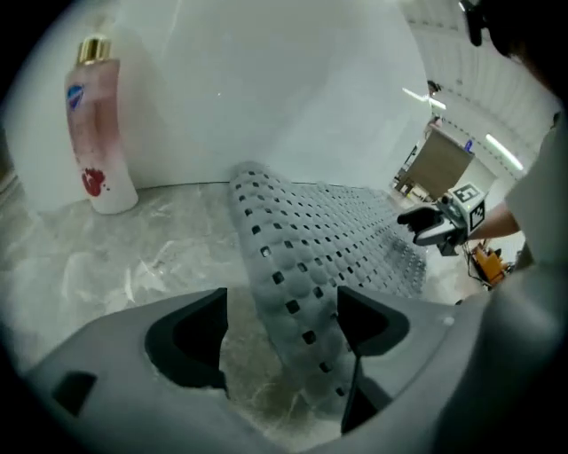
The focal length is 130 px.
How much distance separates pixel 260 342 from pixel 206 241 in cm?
12.4

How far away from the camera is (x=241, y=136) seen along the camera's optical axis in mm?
184

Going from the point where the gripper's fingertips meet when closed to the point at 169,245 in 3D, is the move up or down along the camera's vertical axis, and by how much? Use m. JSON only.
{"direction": "up", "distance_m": 0.029}

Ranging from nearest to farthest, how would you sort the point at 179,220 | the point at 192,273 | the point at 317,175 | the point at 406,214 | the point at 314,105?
the point at 192,273 → the point at 179,220 → the point at 314,105 → the point at 406,214 → the point at 317,175

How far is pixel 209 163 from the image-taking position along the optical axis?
0.191 meters

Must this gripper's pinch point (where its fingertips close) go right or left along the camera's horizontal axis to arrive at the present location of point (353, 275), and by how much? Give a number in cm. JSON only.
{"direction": "right", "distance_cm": 8.8}

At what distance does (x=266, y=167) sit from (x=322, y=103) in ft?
0.540

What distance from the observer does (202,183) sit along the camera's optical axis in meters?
0.212

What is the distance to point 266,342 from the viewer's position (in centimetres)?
9.5

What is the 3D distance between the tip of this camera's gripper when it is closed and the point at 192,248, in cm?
12.0

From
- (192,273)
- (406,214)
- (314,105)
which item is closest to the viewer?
(192,273)

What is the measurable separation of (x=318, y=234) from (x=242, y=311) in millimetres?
143

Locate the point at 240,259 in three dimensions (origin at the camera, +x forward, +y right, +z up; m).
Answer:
(0.147, -0.052, -0.041)

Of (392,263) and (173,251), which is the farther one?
(392,263)

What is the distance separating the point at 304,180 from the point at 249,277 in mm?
272

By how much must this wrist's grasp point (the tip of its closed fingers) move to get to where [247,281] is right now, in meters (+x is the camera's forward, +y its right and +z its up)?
(0.022, -0.048, -0.007)

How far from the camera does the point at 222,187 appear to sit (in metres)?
0.226

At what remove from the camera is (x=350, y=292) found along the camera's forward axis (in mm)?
68

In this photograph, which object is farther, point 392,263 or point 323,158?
point 323,158

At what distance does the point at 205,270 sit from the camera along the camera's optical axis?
12.3cm

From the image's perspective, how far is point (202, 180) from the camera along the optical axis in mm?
204

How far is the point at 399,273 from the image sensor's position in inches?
8.40

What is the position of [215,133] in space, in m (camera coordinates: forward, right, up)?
(0.161, -0.102, 0.134)

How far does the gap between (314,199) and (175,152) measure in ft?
0.868

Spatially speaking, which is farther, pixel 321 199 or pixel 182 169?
pixel 321 199

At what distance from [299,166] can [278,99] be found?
0.146 meters

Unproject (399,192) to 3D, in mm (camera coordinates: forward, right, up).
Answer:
(1076, 1147, 313)
